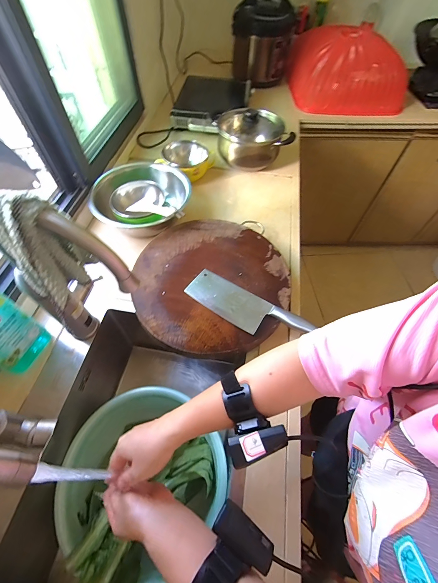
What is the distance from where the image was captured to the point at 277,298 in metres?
0.585

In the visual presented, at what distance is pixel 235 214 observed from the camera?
0.778m

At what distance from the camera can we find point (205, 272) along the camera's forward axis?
2.032ft

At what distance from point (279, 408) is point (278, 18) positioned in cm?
137.7

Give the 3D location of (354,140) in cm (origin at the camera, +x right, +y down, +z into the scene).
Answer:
(59.5, -66.6, 116.0)

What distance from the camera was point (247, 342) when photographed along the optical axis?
1.744 ft

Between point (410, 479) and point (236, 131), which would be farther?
point (236, 131)

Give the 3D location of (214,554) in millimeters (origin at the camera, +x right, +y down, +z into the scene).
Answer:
(-5, 291, 292)

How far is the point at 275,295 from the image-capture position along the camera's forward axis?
589 mm

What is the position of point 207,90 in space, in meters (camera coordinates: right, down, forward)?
(-0.052, -0.878, 1.155)

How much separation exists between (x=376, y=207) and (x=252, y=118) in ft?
3.834

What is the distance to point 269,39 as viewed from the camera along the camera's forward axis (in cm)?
105.3

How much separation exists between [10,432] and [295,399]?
17.15 inches

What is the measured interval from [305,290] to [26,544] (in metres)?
1.517

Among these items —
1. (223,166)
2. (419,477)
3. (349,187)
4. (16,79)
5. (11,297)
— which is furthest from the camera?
(349,187)

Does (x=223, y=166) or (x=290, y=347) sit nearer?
(x=290, y=347)

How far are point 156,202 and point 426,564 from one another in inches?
31.41

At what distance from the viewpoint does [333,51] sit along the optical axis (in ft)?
3.424

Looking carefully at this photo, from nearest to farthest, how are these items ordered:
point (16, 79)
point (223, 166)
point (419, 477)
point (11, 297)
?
point (419, 477), point (11, 297), point (16, 79), point (223, 166)

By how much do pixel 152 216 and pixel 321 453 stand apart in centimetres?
61.0

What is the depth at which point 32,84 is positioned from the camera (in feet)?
1.769

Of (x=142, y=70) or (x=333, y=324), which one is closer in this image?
(x=333, y=324)

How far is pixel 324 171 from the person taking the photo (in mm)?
1384
